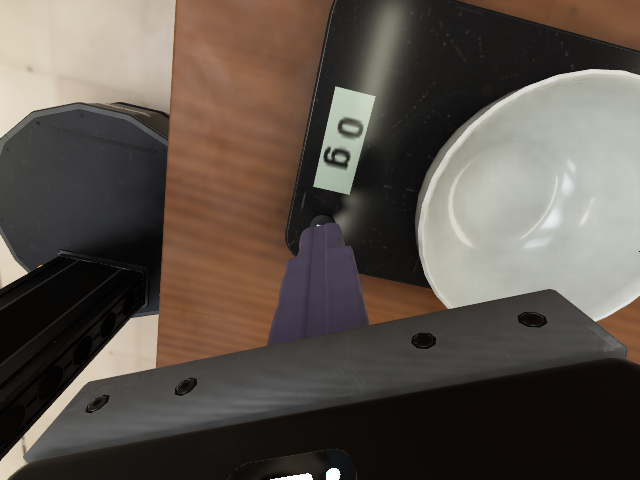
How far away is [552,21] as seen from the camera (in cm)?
19.5

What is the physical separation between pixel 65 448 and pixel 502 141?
22.7cm

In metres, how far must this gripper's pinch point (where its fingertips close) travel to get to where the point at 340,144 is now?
0.065

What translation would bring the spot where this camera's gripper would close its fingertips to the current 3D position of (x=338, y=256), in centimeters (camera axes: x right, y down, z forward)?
(0.5, 0.4, -4.8)

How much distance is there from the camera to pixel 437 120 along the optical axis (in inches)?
7.82

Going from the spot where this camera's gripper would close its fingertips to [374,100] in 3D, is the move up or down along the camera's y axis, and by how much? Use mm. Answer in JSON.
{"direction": "up", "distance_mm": 84}

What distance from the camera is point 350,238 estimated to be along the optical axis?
228mm

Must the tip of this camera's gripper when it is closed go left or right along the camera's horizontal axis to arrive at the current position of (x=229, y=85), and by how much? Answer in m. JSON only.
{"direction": "left", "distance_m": 0.060}

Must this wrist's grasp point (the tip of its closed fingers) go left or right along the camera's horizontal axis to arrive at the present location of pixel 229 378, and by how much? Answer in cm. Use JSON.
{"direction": "left", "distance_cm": 2.2}

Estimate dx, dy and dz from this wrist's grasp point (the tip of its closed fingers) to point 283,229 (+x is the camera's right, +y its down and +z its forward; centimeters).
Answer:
(-2.9, -1.0, 5.9)

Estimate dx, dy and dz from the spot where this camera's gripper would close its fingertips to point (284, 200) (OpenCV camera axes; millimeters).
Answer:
(-28, -31, 51)

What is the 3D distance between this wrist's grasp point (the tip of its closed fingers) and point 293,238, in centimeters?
4.7

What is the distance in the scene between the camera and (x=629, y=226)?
0.182 metres

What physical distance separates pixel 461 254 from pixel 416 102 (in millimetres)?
99

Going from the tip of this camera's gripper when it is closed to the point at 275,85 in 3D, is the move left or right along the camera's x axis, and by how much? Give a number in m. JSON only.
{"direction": "left", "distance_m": 0.031}

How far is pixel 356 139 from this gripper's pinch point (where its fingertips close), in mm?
69

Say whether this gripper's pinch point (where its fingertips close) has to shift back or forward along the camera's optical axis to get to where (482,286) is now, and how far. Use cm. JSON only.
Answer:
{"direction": "forward", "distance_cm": 2.1}

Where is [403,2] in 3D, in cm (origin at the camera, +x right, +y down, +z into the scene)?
(4.4, -12.6, 17.7)

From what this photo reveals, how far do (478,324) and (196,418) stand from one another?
2.24 inches

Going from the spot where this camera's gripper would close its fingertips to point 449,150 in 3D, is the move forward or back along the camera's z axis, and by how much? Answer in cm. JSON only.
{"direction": "back", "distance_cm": 4.0}
